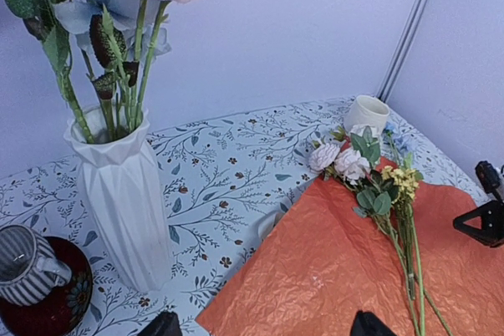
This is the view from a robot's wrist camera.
(1) Compared with the striped cup, which side edge of the frame is the vase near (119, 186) farther from, right or left?
Solution: left
(2) Would the vase have to shift left in the image to move horizontally toward the striped cup?
Solution: yes
